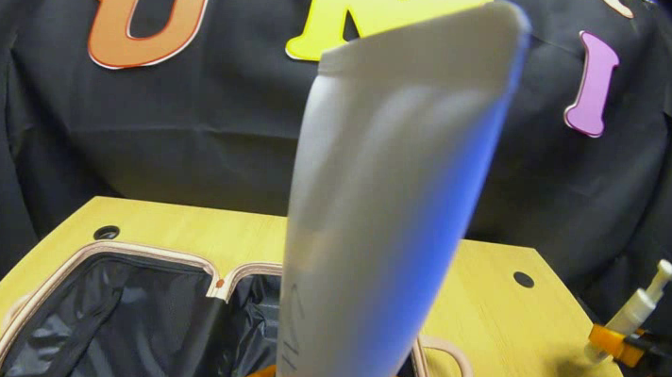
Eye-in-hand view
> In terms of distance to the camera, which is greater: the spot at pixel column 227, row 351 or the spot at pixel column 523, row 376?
spot at pixel column 523, row 376
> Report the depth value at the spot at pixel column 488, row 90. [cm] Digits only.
4.2
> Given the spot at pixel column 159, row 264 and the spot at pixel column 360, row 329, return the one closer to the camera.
spot at pixel column 360, row 329
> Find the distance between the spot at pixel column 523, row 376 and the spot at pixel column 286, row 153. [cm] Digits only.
57.4
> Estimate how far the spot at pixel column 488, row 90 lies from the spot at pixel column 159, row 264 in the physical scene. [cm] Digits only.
39.4
